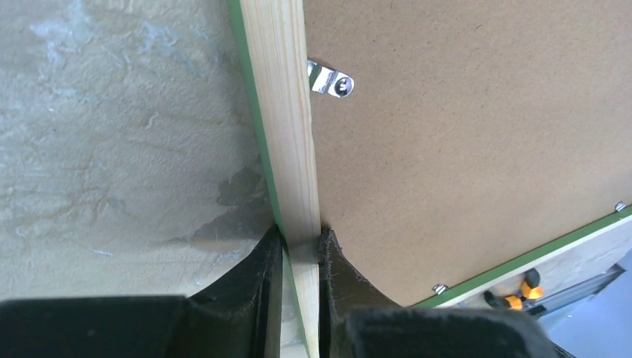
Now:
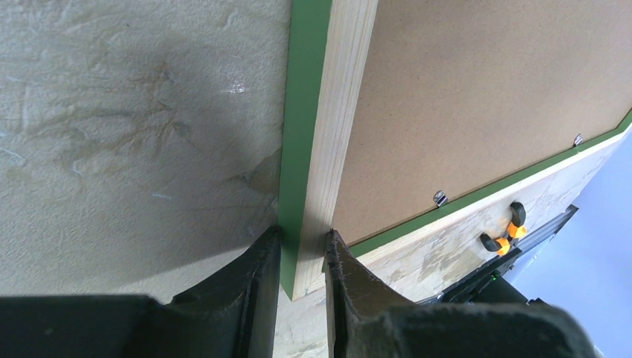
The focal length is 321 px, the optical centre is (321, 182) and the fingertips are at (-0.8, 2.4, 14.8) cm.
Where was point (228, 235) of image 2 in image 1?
[174, 284]
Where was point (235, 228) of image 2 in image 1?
[182, 279]
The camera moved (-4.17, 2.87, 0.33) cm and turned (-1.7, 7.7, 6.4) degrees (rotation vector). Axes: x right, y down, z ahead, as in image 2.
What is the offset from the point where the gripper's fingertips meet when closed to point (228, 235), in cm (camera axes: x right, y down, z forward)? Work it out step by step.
Same point in image 1: (174, 284)
Lens distortion: small
With the camera's turn undone = (174, 284) rotated by (1.7, -7.7, -6.4) degrees = (133, 300)
Parallax in x = 133 − 228 = -95 px
Pixels from centre = 133 − 321 = -188 px
Depth = (focal length × move right − pixels from centre × move ahead) ÷ parallax = (321 × (-4.17) − (-188) × 0.33) ÷ (-95) = (-1338.57 − (-62.04)) ÷ (-95) = -1276.53 ÷ (-95) = 13.4 cm
Right of the camera = (x − centre x) × depth ÷ focal length = (228 − 321) × 13.4 ÷ 321 = -3.9 cm
Down from the camera = (y − centre y) × depth ÷ focal length = (235 − 182) × 13.4 ÷ 321 = 2.2 cm
From the fingertips = (right, down, depth) − fingertips = (-3.9, 2.2, 13.4) − (-0.8, 2.4, 14.8) = (-3.1, -0.2, -1.4) cm
If I closed now, would that point be between the fingertips? maybe
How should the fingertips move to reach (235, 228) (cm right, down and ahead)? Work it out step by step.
Same point in image 1: (182, 279)
Lens distortion: small
With the camera's turn undone = (182, 279) rotated by (1.7, -7.7, -6.4) degrees = (141, 293)
Parallax in x = 141 − 235 = -94 px
Pixels from centre = 141 − 321 = -180 px
Depth = (focal length × move right − pixels from centre × move ahead) ÷ parallax = (321 × (-4.17) − (-180) × 0.33) ÷ (-94) = (-1338.57 − (-59.4)) ÷ (-94) = -1279.17 ÷ (-94) = 13.6 cm
Right of the camera = (x − centre x) × depth ÷ focal length = (235 − 321) × 13.6 ÷ 321 = -3.6 cm
Down from the camera = (y − centre y) × depth ÷ focal length = (228 − 182) × 13.6 ÷ 321 = 1.9 cm
From the fingertips = (right, down, depth) − fingertips = (-3.6, 1.9, 13.6) − (-0.8, 2.4, 14.8) = (-2.8, -0.5, -1.2) cm
If I closed now, would that point be between the fingertips? maybe
